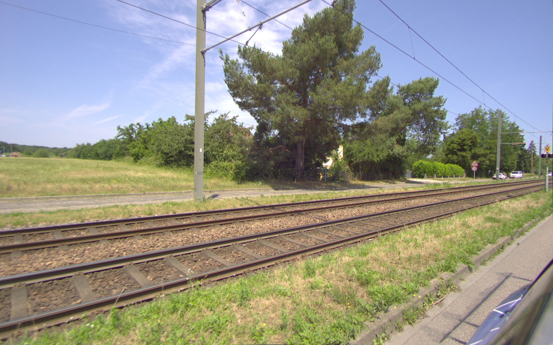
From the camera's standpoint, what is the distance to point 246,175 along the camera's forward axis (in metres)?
29.5

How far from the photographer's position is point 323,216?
974 cm

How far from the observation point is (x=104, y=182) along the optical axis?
17579mm

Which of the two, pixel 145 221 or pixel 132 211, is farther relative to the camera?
pixel 132 211

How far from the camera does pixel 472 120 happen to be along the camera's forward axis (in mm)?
67407

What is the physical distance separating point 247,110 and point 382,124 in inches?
450

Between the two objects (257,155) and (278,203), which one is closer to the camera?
(278,203)

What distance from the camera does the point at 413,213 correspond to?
1175cm

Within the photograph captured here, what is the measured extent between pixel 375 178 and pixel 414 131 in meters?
6.98

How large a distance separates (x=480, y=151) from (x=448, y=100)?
33.3 m

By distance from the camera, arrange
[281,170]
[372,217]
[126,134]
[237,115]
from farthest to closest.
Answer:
[126,134] > [237,115] > [281,170] > [372,217]

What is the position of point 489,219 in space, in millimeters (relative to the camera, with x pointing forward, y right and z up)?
(8190, 6203, -1389)

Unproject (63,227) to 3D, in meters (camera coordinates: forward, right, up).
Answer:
(7.29, -5.33, -1.44)

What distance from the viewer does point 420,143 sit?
36.7 m

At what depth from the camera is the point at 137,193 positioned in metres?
15.5

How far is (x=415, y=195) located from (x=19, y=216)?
18.3 meters

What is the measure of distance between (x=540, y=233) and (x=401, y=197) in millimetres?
9276

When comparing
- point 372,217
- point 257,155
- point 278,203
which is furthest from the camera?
point 257,155

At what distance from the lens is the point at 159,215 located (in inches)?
373

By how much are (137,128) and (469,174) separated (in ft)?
259

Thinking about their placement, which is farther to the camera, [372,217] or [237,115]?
[237,115]

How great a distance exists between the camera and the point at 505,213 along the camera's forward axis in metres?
9.37

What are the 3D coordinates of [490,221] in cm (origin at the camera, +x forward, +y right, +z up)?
(761, 580, -134)
